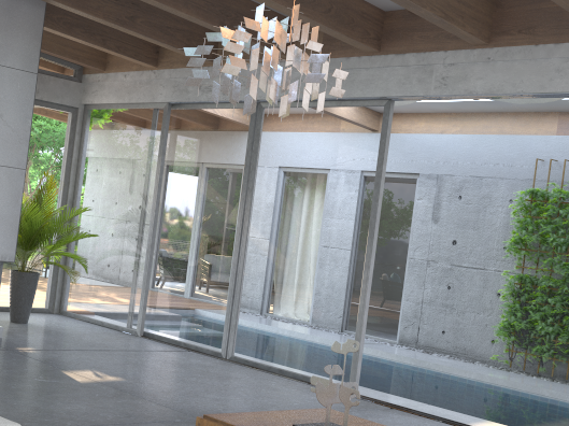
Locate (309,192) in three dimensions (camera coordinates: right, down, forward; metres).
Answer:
(0.24, -0.21, 9.42)

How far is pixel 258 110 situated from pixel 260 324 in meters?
2.25

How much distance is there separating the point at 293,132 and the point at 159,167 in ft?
6.92

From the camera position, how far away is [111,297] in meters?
11.5

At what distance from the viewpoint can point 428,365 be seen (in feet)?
39.4

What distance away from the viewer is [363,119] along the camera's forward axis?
9006 mm

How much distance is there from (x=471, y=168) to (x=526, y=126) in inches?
36.8

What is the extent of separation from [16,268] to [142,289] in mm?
1934

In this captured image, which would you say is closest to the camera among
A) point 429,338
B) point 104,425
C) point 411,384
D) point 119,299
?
point 104,425

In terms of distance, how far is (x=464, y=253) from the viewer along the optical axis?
512 inches

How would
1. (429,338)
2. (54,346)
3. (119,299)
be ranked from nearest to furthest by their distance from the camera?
(54,346) < (119,299) < (429,338)

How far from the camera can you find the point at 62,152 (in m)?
12.3

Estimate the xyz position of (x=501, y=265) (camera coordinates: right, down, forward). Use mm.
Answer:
(2862, 689, 12550)

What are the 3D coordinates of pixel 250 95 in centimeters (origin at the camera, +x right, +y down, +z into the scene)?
(-15, -53, 431)

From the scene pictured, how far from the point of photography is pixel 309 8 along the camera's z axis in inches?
318

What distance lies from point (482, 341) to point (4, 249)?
640 cm

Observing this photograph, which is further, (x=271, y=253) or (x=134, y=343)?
(x=134, y=343)

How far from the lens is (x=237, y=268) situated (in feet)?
33.1

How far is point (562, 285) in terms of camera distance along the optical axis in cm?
1163

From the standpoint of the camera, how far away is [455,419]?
813 centimetres

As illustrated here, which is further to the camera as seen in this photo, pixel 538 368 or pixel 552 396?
pixel 538 368

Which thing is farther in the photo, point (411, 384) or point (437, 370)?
point (437, 370)

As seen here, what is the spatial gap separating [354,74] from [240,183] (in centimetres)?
193
